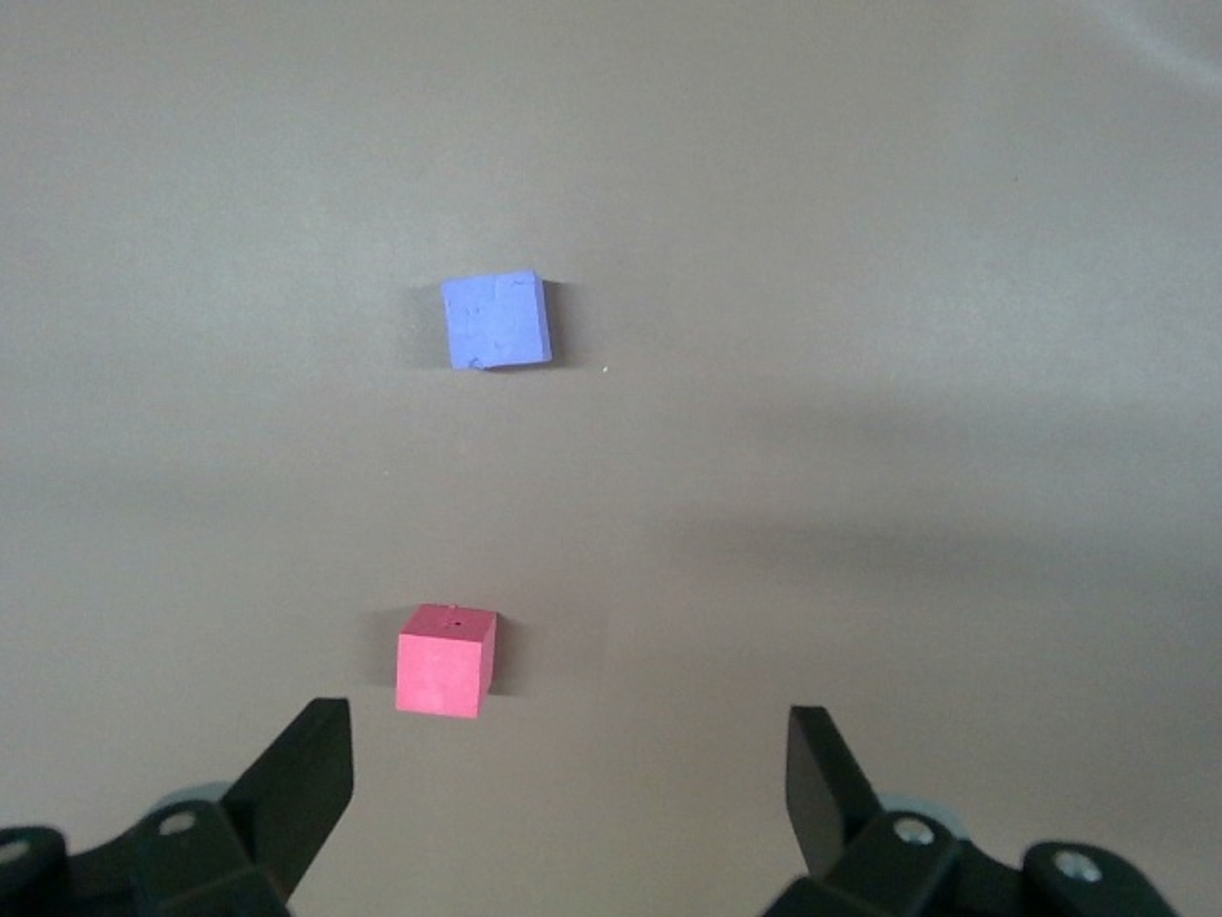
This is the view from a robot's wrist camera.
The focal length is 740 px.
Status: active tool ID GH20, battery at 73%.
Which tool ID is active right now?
GH20

How far away does the red-pink cube seen at <445, 661> sit from the point where this was shot?
Close to 52.8 cm.

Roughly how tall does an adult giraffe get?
An adult giraffe usually grows to about 4.5 to 5.5 metres tall.

the purple cube seen at <497, 319>, width
My estimate is 6.7 cm.

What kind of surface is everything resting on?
A plain, smooth grey surface

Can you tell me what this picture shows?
A blue cube and a pink cube sit apart on a plain grey surface, with the two black fingers of a gripper at the bottom edge.

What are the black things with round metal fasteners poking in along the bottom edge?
They are the fingers of a gripper.

